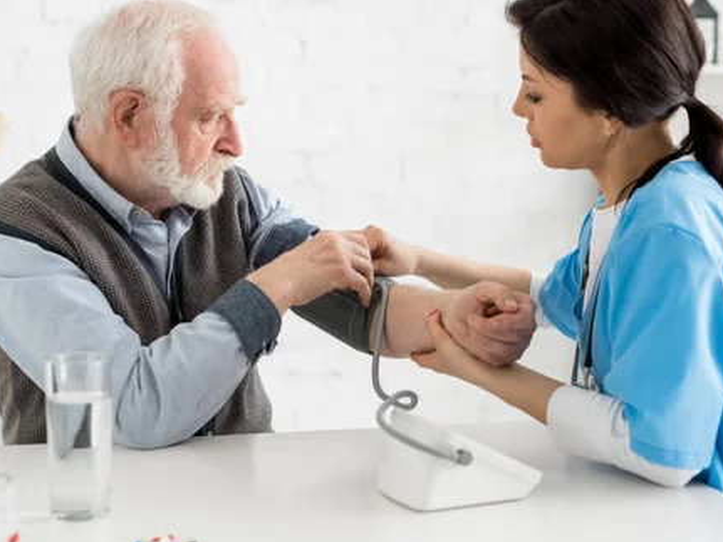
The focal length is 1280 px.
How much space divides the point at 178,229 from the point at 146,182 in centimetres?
10

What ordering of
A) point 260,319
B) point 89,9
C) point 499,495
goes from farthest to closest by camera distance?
point 89,9
point 260,319
point 499,495

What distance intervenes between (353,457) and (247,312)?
9.2 inches

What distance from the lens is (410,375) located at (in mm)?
3497

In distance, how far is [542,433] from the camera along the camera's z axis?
1.69 meters

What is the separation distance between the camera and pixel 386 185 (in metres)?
3.44

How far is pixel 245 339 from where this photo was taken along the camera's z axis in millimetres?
1639

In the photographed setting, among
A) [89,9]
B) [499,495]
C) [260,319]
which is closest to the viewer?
[499,495]

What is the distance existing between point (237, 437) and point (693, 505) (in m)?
0.61

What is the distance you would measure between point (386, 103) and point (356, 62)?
0.13 metres

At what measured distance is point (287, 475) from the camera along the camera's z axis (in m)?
1.49

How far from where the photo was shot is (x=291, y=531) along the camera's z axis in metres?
1.28

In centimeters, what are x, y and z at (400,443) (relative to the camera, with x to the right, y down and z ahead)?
(4, 19, 137)

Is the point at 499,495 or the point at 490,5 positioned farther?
the point at 490,5

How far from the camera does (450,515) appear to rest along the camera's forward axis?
1.33 metres

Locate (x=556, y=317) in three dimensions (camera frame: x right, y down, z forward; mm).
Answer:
(301, 73, 1974)

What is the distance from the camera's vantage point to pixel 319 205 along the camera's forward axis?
340cm

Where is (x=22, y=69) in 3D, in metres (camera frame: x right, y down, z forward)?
(-0.84, -0.50, 3.22)

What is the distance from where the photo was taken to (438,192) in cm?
346

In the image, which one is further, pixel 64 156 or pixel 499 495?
pixel 64 156

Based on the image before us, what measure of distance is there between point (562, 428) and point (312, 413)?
2.02 meters

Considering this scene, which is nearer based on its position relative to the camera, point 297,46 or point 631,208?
point 631,208

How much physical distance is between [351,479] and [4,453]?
0.45 metres
